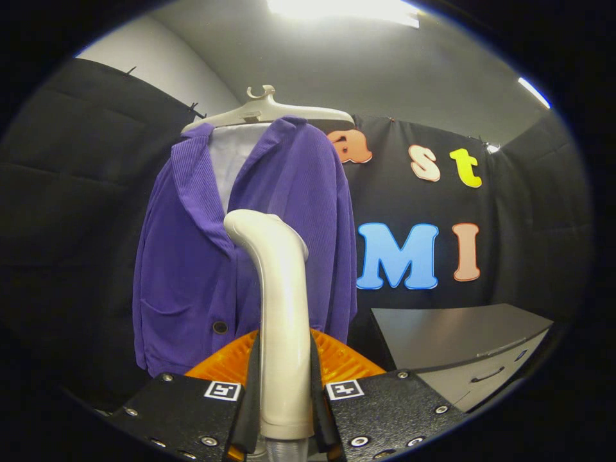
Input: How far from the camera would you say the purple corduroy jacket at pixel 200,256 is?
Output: Depth: 10.8 in.
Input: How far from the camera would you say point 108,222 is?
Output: Depth: 21.3 in.
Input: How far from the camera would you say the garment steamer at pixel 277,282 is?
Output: Depth: 5.0 in.
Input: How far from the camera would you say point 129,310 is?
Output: Depth: 23.2 in.
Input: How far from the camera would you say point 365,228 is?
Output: Depth: 33.2 in.
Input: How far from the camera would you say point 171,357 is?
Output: Depth: 9.4 in.
